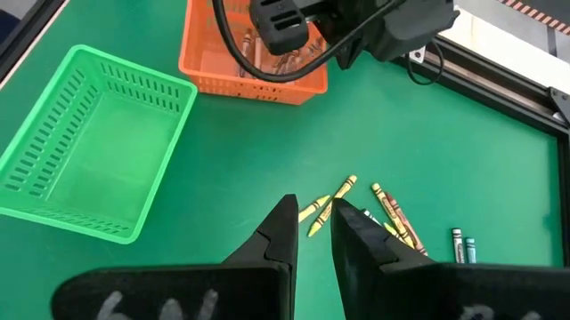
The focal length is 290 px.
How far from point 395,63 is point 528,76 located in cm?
26.2

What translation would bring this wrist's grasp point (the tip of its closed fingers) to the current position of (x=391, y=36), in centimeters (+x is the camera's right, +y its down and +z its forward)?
(6.7, -11.3, 10.7)

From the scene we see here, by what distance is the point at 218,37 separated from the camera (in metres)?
0.356

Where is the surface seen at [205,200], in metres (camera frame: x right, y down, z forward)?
(-0.088, 0.042, 0.303)

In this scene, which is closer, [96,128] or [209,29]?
[96,128]

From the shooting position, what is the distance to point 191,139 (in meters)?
0.317

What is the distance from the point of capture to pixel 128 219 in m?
0.273

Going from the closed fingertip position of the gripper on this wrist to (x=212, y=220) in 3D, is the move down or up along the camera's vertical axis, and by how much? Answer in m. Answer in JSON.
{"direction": "down", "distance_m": 0.044}

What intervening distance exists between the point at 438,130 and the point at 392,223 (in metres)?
0.160

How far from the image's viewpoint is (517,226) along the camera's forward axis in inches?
15.78

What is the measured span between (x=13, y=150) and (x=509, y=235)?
21.81 inches

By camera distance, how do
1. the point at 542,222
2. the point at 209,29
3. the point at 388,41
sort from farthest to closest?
the point at 542,222 → the point at 209,29 → the point at 388,41

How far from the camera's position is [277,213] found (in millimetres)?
88

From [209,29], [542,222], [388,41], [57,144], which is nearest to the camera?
[388,41]

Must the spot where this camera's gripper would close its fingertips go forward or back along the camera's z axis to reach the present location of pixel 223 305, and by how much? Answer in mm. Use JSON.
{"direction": "back", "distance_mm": 72}

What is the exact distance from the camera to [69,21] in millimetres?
312

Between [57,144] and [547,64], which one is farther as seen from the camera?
[547,64]

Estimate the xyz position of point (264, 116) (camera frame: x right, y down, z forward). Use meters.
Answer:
(-0.029, -0.053, 0.347)

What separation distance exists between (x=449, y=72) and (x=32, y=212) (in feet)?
1.685

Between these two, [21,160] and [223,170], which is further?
[223,170]

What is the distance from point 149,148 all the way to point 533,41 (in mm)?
2502

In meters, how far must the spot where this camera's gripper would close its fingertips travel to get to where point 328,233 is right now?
0.230

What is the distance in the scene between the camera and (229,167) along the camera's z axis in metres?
0.319

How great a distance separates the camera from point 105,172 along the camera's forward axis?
279mm

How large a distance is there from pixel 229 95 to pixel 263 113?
0.146 feet

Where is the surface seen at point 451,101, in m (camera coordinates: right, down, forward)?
(0.244, -0.089, 0.432)

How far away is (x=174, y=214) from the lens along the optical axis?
0.291m
